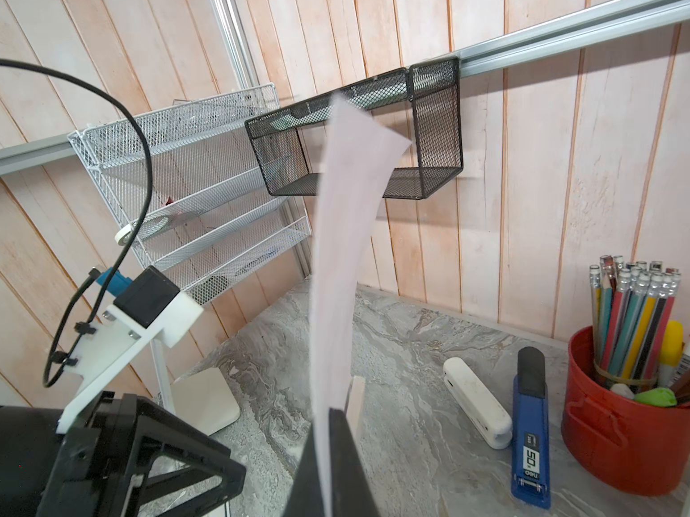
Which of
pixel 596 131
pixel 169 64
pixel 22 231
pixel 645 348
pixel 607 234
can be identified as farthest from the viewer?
pixel 169 64

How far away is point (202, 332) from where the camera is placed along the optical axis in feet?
2.17

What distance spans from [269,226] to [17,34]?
1.530ft

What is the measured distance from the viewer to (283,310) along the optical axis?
2.332 ft

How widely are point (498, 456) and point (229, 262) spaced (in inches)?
19.63

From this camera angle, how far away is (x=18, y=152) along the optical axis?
40.6cm

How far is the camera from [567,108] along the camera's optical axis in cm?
37.0

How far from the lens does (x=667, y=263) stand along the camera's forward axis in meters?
0.37

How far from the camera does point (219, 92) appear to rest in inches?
24.81

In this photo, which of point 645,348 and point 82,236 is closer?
point 645,348

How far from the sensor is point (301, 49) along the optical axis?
1.861 ft

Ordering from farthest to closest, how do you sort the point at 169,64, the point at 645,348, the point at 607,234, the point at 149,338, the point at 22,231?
the point at 169,64
the point at 22,231
the point at 607,234
the point at 645,348
the point at 149,338

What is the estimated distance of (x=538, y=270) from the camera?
1.534ft

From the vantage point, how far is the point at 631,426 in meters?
0.27

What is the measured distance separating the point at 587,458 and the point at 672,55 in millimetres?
379

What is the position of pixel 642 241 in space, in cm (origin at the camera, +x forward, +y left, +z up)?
(37.7, -35.6, 1.9)

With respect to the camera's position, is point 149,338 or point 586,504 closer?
point 149,338

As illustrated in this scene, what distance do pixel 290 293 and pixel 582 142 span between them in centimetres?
61.8

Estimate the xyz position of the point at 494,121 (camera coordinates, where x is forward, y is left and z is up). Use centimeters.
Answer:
(42.3, -20.5, 17.6)

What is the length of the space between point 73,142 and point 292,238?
404 millimetres

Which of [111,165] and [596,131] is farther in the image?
[111,165]

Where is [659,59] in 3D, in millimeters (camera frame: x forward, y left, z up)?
(312, -310, 183)

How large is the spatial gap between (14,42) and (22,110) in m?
0.09
